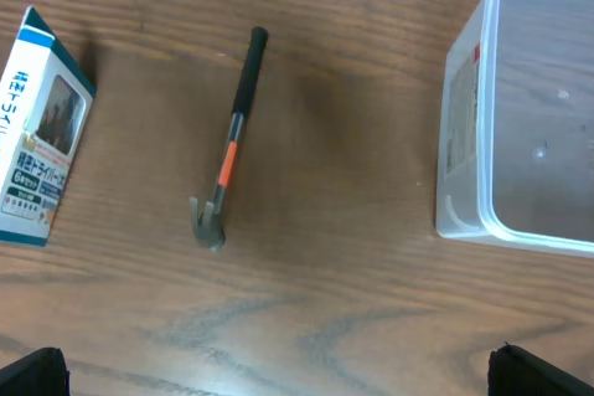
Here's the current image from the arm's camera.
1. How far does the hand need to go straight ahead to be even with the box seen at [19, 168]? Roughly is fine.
That'd be 0.17 metres.
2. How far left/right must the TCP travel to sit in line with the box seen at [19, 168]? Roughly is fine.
About 0.17 metres left.
